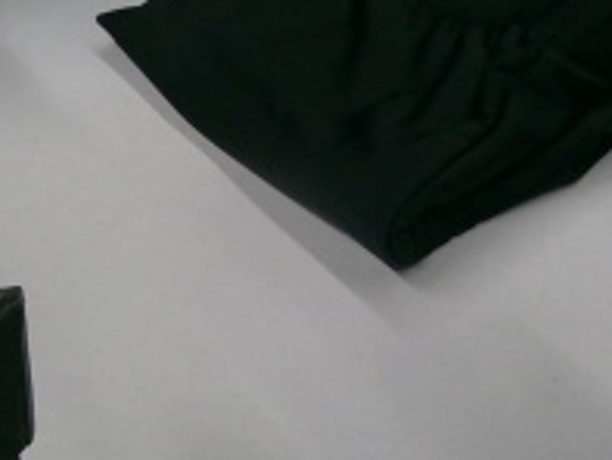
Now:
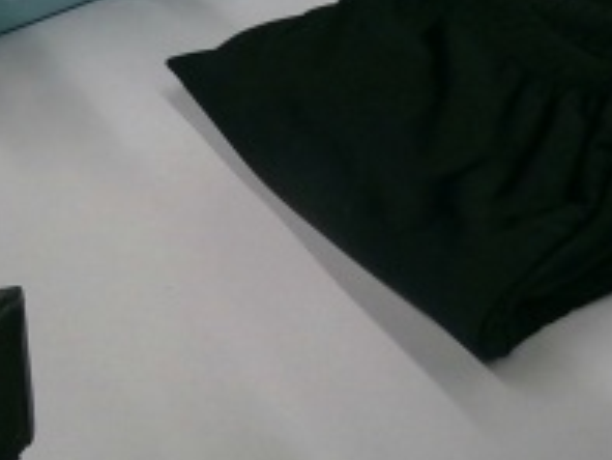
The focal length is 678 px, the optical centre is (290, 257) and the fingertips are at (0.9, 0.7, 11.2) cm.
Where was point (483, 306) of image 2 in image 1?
[389, 211]
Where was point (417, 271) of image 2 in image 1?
[331, 188]
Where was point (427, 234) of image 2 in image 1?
[339, 153]
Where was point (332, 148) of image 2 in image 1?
[254, 88]
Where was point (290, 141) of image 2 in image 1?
[215, 84]
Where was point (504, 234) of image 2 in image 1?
[410, 148]
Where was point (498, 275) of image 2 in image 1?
[403, 183]
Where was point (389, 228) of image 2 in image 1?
[306, 152]
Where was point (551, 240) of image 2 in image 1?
[452, 151]
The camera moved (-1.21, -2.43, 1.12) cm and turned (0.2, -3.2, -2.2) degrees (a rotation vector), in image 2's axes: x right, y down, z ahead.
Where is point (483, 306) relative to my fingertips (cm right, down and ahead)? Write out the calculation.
Same point in image 1: (389, 211)
Lens distortion: small
Corrected for the turn = (389, 211) rotated by (-0.2, 3.2, 2.2) degrees = (430, 218)
Parallax in y = 218 − 306 = -88 px
Pixels from centre = 218 − 257 = -39 px
Depth = (focal length × move down − pixels from centre × move ahead) / parallax = (678 × (-2.43) − (-39) × 1.12) / (-88) = (-1647.54 − (-43.68)) / (-88) = -1603.86 / (-88) = 18.2 cm
Right of the camera = (x − centre x) × depth / focal length = (483 − 290) × 18.2 / 678 = 5.2 cm
Down from the camera = (y − centre y) × depth / focal length = (306 − 257) × 18.2 / 678 = 1.3 cm
From the fingertips = (right, down, depth) − fingertips = (5.2, 1.3, 18.2) − (0.9, 0.7, 11.2) = (4.3, 0.6, 7.0) cm
Is that point where the fingertips would close? no
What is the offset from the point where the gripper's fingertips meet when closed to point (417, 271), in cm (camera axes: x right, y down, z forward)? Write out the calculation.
Same point in image 1: (331, 188)
Lens distortion: small
Corrected for the turn = (331, 188) rotated by (-0.2, 3.2, 2.2) degrees = (372, 192)
Parallax in y = 192 − 271 = -79 px
Pixels from centre = 192 − 257 = -65 px
Depth = (focal length × move down − pixels from centre × move ahead) / parallax = (678 × (-2.43) − (-65) × 1.12) / (-79) = (-1647.54 − (-72.8)) / (-79) = -1574.74 / (-79) = 19.9 cm
Right of the camera = (x − centre x) × depth / focal length = (417 − 290) × 19.9 / 678 = 3.7 cm
Down from the camera = (y − centre y) × depth / focal length = (271 − 257) × 19.9 / 678 = 0.4 cm
From the fingertips = (right, down, depth) − fingertips = (3.7, 0.4, 19.9) − (0.9, 0.7, 11.2) = (2.8, -0.3, 8.7) cm
Is that point where the fingertips would close? no
